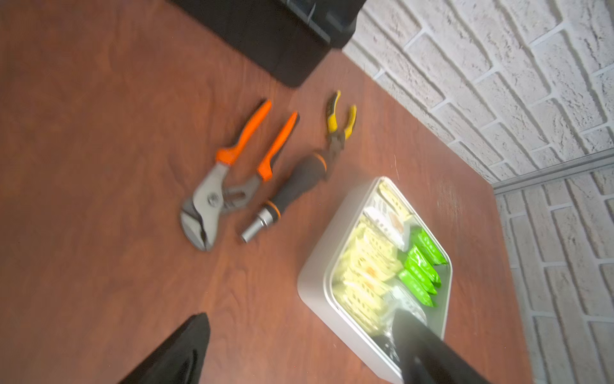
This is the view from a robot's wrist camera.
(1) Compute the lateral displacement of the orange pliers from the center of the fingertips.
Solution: 3.5 inches left
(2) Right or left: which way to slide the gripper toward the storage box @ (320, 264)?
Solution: right
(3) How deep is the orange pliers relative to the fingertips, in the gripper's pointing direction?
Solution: 5.1 inches
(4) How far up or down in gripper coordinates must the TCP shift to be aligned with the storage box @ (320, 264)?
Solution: 3.2 inches down
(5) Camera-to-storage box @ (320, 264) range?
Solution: 9.2 inches
